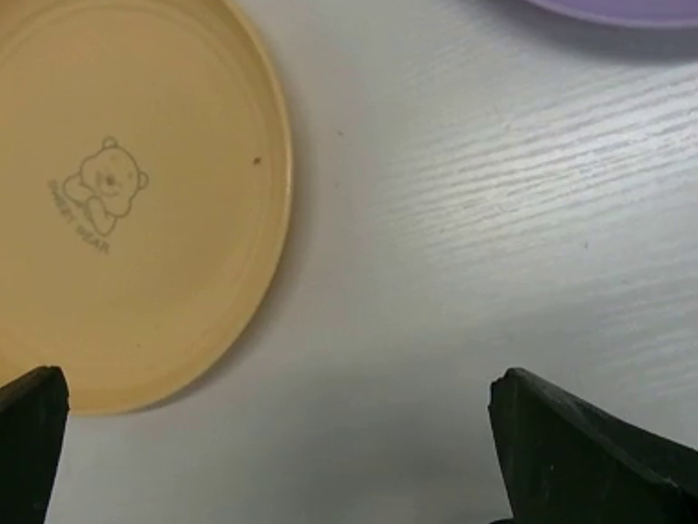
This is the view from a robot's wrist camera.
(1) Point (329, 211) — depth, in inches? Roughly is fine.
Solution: ~11 inches.
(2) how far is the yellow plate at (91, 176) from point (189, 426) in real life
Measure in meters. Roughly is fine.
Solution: ~0.12 meters.
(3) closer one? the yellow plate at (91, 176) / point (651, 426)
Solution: Point (651, 426).
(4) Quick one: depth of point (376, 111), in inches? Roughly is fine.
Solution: ~11 inches.
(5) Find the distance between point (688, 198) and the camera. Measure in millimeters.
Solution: ~256 millimeters.
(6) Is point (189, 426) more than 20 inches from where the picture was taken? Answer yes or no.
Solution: No.
